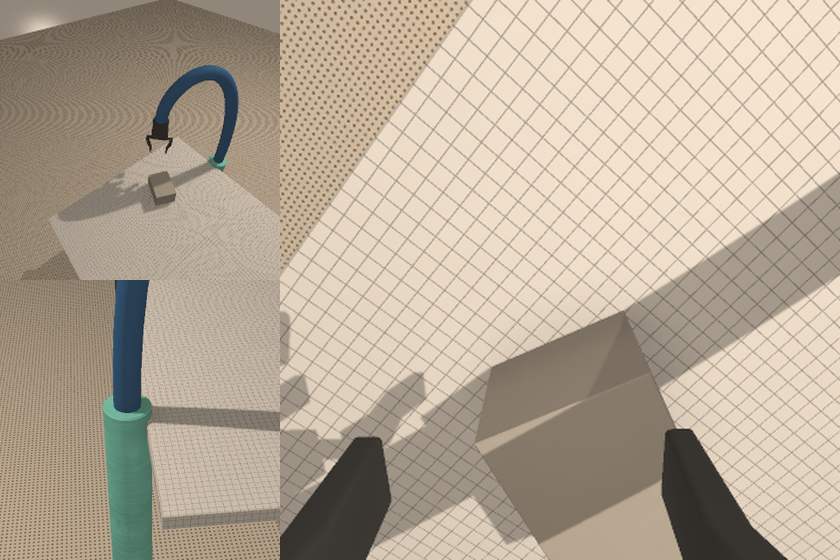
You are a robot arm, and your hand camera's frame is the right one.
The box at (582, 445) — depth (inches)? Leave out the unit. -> 8.3
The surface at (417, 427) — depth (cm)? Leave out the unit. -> 29.4
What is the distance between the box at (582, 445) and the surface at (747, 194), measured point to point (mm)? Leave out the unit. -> 166
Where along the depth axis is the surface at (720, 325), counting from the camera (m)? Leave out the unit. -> 0.276
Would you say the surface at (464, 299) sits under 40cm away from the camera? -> Yes.
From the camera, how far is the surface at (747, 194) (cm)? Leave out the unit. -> 25.0
